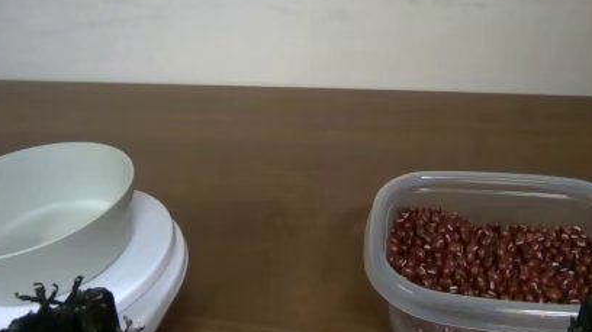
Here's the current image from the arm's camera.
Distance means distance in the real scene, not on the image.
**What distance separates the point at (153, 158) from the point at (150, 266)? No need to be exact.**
21 centimetres

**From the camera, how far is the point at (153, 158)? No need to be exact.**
50 centimetres

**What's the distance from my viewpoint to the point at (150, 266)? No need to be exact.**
31 centimetres

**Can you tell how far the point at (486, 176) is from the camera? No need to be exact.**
30 centimetres

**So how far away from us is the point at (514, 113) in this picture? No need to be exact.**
53 centimetres

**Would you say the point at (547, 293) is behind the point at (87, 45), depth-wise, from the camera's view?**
no

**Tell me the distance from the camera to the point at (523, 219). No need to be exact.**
30 centimetres

